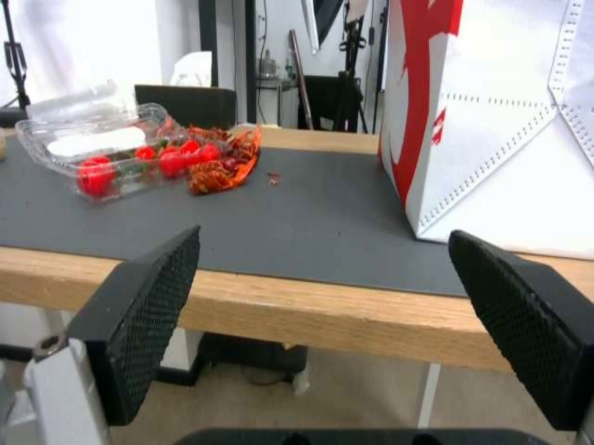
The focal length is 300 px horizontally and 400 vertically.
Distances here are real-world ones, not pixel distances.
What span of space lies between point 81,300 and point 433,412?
1182 mm

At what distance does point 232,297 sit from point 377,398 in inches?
43.81

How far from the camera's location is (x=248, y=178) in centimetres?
41.7

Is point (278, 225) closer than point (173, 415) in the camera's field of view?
Yes

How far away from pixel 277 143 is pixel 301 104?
2.060m

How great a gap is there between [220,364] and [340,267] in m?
1.136

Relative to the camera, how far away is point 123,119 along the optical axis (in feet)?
1.619

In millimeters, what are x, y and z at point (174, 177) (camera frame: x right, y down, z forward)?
(-173, -45, 407)

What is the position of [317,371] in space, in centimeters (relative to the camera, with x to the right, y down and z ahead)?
(6.6, 46.2, 123.1)

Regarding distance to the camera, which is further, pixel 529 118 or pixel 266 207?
pixel 266 207

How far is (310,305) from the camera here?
0.649ft

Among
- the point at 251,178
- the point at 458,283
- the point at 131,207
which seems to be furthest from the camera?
the point at 251,178

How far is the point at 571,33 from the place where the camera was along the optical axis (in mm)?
216

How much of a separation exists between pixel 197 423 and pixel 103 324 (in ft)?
3.699

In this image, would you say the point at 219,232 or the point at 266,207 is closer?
the point at 219,232

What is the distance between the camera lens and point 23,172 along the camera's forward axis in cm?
39.6

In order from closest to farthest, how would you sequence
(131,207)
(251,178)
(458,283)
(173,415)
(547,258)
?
(458,283) → (547,258) → (131,207) → (251,178) → (173,415)

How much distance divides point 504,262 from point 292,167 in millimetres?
404

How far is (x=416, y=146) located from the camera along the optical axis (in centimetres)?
28.4

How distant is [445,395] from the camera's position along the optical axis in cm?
115.3

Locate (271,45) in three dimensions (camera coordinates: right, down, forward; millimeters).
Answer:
(-258, -1165, 2631)

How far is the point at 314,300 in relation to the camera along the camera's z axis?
20.3 centimetres

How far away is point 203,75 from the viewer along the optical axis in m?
0.767
